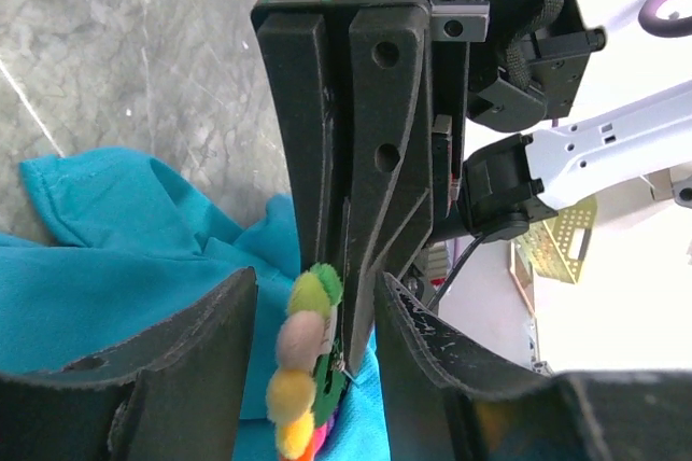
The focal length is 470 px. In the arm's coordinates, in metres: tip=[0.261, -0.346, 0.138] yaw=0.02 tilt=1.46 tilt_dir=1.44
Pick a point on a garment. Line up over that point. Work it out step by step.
Garment: pixel (10, 303)
Going straight down, the gripper lands at: (305, 283)
Gap right in the image: about -0.056 m
Gap up in the image: about -0.006 m
Image right, in the arm's axes = (cos(yaw), sin(yaw)) = (cos(0.02), sin(0.02)) = (1.000, 0.020)
Image up, in the arm's axes = (-sin(yaw), cos(yaw)) = (-0.020, 1.000)
Move = gap right * image right + gap up * image up = -0.056 * (1.000, 0.020) + (-0.006) * (-0.020, 1.000) = (-0.056, -0.007) m
New position = tip + move = (0.261, -0.346) + (-0.056, -0.007) = (0.205, -0.353) m
Length of the move = sqrt((-0.056)^2 + (-0.007)^2) = 0.056 m
Already lined up (within 0.02 m)? 0.056 >= 0.02, so no
